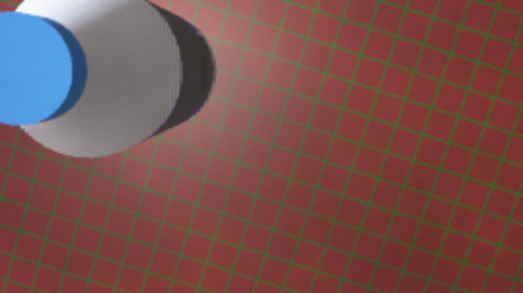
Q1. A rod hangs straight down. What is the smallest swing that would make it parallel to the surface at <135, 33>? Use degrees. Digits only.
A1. 25

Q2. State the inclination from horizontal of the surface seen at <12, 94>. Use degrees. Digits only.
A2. 0

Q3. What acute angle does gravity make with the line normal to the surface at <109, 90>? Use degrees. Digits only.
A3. 65

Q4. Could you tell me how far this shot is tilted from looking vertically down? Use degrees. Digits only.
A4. 7

